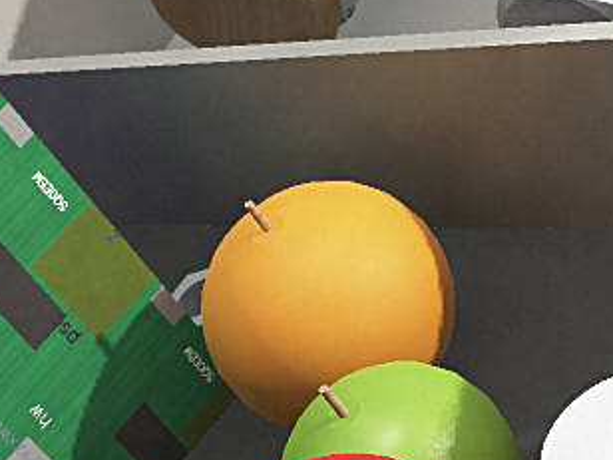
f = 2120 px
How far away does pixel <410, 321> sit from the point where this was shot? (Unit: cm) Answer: 57.4 centimetres
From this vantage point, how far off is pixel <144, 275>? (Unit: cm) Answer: 62.3 centimetres
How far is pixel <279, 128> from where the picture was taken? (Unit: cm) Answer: 65.7 centimetres
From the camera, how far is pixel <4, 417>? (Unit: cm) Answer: 60.5 centimetres
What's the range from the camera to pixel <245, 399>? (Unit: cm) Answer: 59.2 centimetres
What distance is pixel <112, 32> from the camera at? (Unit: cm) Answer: 80.5 centimetres
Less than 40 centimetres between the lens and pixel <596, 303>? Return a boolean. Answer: false
